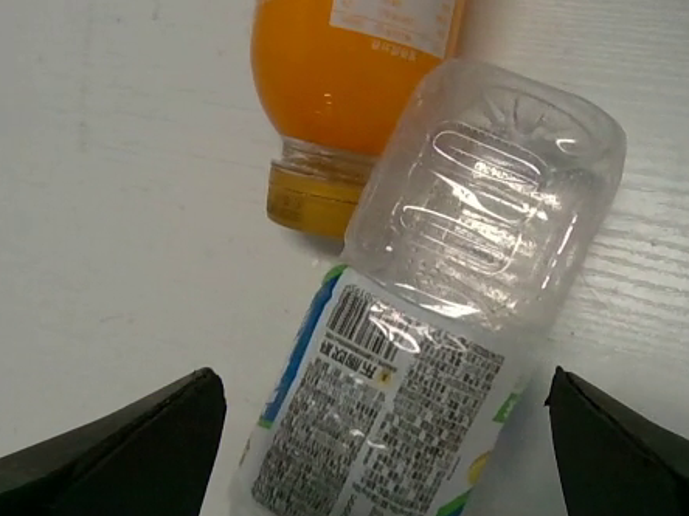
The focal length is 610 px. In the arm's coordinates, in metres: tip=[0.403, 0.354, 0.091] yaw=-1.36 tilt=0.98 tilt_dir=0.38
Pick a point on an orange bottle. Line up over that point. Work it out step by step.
Orange bottle: at (357, 14)
Going straight down, the gripper lands at: (396, 385)
Gap right in the picture ≈ -0.011 m
Gap up in the picture ≈ 0.101 m
Picture right, in the arm's axes = (cos(yaw), sin(yaw)) = (cos(-1.36), sin(-1.36)) = (0.209, -0.978)
Picture up, in the arm's axes = (-sin(yaw), cos(yaw)) = (0.978, 0.209)
Move = gap right * picture right + gap up * picture up = -0.011 * (0.209, -0.978) + 0.101 * (0.978, 0.209) = (0.096, 0.032) m
Target = tip + move = (0.403, 0.354) + (0.096, 0.032) = (0.499, 0.386) m
Distance to move = sqrt(0.096^2 + 0.032^2) = 0.101 m
Lined up already (within 0.02 m)? 0.101 >= 0.02, so no
